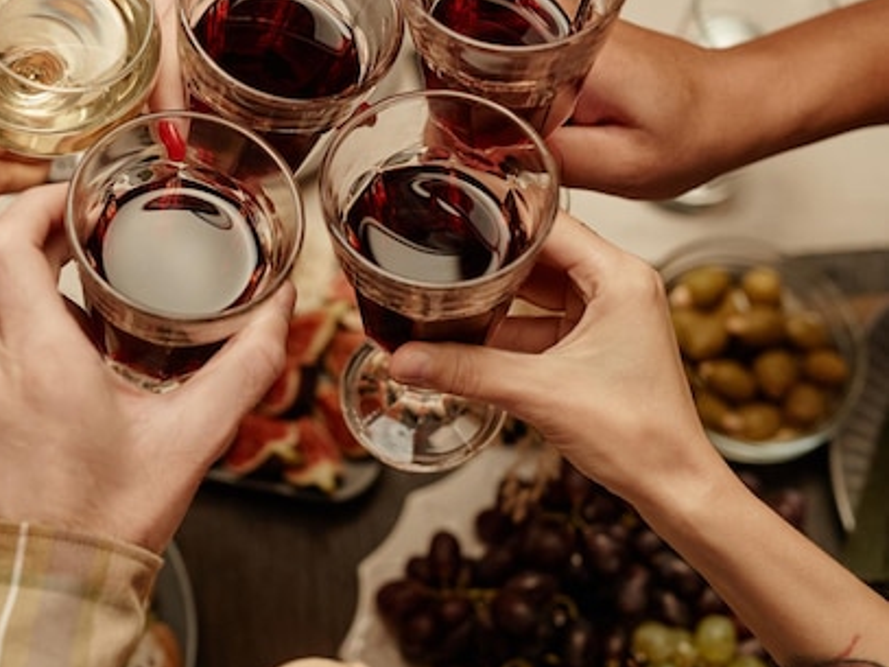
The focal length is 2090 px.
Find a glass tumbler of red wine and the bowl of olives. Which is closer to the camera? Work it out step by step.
Glass tumbler of red wine: at (433, 252), depth ≈ 79.7 cm
Bowl of olives: at (763, 348), depth ≈ 103.9 cm
Depths: 79.7 < 103.9
Closer: glass tumbler of red wine
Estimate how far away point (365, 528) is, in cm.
100.4
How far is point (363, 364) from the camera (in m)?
1.000
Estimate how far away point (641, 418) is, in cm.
80.3
